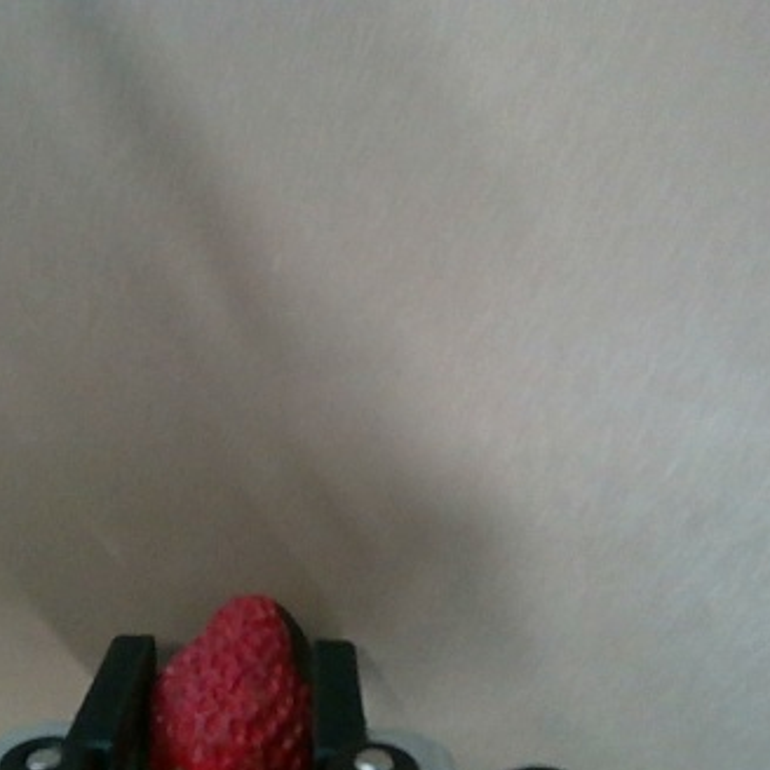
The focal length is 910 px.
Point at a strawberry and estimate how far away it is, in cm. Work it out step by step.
Pixel: (231, 714)
Edges: (149, 716), (313, 716)
Apparent size = 313 - 149 = 164 px
Actual size ≈ 2.5 cm
Depth = focal length * actual size / apparent size = 910 * 2.5 / 164 = 13.9 cm
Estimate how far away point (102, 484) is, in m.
0.156
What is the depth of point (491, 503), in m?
0.148
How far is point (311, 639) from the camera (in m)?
0.155
